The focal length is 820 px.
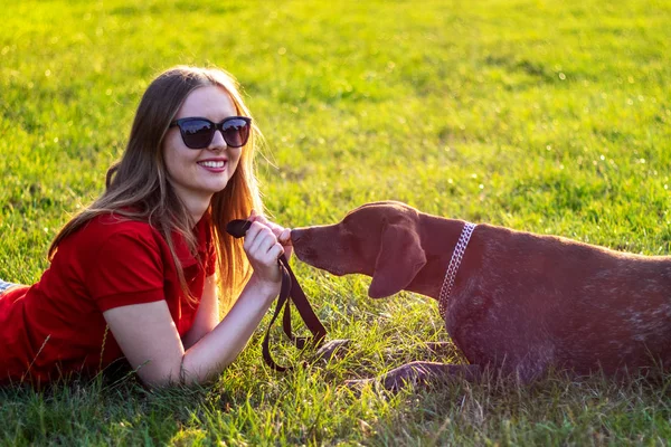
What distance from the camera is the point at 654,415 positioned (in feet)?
12.1

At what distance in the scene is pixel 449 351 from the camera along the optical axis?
15.1 feet

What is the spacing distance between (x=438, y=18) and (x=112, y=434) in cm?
1528

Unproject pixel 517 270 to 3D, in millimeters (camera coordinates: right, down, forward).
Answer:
(938, 245, 4211)

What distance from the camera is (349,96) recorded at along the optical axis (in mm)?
11477

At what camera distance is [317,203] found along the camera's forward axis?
23.5ft

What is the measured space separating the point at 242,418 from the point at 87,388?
2.91ft

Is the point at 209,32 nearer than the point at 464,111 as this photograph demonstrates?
No

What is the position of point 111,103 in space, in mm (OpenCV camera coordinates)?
(-2743, -1471, 9984)

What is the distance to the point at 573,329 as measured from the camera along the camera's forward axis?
408 cm

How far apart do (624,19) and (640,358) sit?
1393cm

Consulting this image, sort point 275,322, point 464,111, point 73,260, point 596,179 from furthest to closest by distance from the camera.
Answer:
point 464,111 > point 596,179 > point 275,322 > point 73,260

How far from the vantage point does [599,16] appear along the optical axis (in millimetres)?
16984

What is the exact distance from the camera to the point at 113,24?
49.9 feet

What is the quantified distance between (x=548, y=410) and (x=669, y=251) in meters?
2.31

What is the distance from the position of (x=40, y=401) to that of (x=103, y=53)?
9.59m

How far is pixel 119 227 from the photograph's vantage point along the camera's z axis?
394cm

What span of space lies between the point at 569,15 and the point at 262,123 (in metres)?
9.81

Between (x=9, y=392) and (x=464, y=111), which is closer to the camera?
(x=9, y=392)

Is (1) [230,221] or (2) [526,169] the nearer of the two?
(1) [230,221]

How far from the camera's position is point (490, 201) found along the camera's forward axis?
6.98m

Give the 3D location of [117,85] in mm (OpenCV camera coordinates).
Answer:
(-2901, -1842, 10883)

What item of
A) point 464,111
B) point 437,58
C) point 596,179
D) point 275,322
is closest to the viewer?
point 275,322
